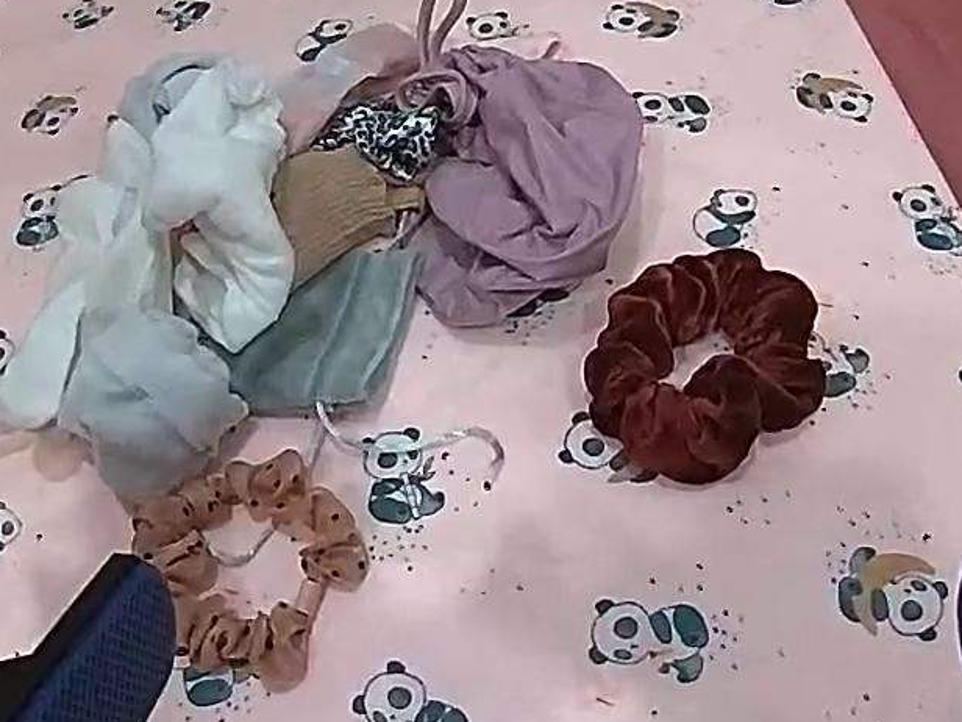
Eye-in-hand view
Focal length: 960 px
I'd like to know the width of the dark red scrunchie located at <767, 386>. 8.5 cm
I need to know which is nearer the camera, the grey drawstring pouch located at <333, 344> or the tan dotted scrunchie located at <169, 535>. The tan dotted scrunchie
